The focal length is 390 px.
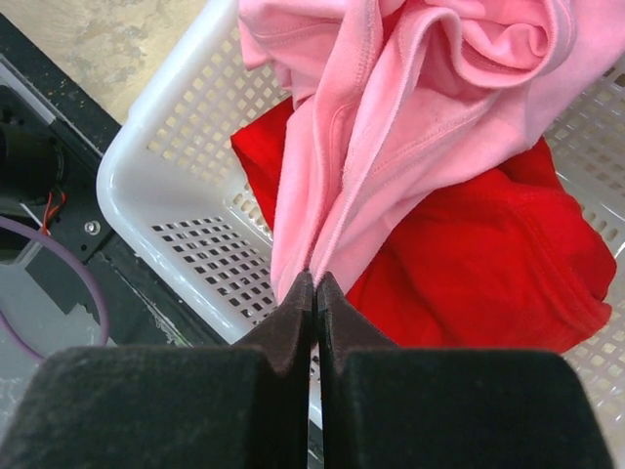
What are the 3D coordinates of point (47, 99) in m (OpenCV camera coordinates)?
(-0.279, -0.144, 0.388)

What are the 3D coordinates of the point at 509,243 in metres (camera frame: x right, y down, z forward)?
(0.099, 0.002, 0.198)

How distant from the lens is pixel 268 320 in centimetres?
9.6

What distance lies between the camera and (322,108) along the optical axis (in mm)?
169

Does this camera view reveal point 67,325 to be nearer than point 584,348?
No

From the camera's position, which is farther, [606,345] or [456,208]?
[606,345]

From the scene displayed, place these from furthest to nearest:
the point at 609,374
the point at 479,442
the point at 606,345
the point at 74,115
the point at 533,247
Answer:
the point at 74,115 → the point at 606,345 → the point at 609,374 → the point at 533,247 → the point at 479,442

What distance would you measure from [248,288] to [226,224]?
7.9 centimetres

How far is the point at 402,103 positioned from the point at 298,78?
0.093 metres

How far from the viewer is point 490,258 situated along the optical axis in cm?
20.1

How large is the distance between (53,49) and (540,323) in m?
0.494

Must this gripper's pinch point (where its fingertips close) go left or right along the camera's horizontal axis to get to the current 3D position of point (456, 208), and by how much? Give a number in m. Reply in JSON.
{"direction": "right", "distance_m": 0.077}

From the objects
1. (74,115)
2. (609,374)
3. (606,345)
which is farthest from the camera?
(74,115)

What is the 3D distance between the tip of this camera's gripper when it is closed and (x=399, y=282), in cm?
10.9

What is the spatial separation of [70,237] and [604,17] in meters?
0.420

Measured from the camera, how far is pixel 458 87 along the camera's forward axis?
0.562 feet

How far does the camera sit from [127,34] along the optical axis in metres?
0.372

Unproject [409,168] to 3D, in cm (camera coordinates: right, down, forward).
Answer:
(4.1, -3.2, 17.4)

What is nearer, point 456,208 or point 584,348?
point 456,208

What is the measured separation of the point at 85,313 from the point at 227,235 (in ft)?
0.551

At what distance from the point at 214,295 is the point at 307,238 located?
0.105 m

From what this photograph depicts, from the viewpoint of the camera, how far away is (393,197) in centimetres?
17.5

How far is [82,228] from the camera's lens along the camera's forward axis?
1.162 feet

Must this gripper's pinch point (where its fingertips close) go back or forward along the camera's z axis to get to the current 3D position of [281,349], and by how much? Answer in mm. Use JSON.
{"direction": "back", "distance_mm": 72}

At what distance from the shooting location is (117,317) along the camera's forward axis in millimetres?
347

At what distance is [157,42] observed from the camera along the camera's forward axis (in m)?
0.365

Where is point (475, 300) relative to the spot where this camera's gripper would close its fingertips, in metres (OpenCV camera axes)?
(0.084, 0.016, 0.054)
